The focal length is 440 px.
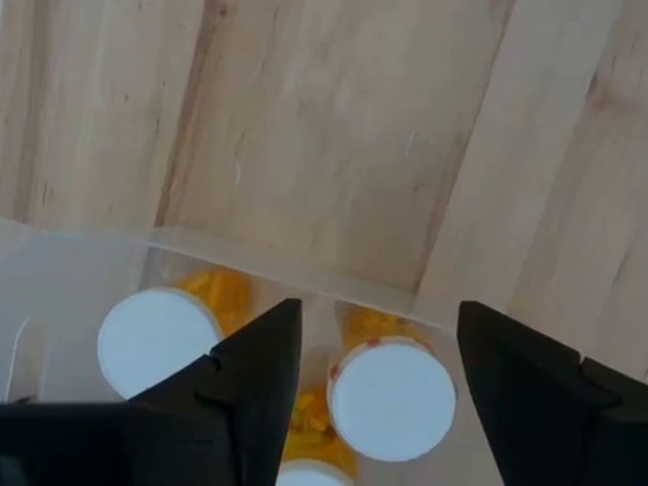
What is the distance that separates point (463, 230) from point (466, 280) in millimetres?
26

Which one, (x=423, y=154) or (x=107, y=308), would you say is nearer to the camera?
(x=423, y=154)

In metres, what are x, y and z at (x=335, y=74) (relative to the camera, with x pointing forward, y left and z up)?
(0.208, -0.006, 0.080)

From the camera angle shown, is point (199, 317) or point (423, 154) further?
point (423, 154)

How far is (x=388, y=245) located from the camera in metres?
0.219

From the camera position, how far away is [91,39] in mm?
214

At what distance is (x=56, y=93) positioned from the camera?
21.9 cm

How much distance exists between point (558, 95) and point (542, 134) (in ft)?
0.063

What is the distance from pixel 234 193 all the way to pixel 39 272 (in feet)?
0.368

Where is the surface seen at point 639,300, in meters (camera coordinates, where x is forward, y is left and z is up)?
(0.215, -0.162, -0.030)

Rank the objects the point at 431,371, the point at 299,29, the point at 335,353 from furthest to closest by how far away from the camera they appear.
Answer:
the point at 335,353 > the point at 299,29 > the point at 431,371

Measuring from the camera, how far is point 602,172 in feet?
0.676

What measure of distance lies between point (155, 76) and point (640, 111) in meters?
0.233

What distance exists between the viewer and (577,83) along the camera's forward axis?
0.200m

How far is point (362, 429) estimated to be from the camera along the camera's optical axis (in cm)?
15.8

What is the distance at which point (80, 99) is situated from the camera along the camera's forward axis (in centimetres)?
21.8

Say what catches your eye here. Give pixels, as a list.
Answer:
- clear bin (34,289)

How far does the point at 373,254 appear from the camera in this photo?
220 mm
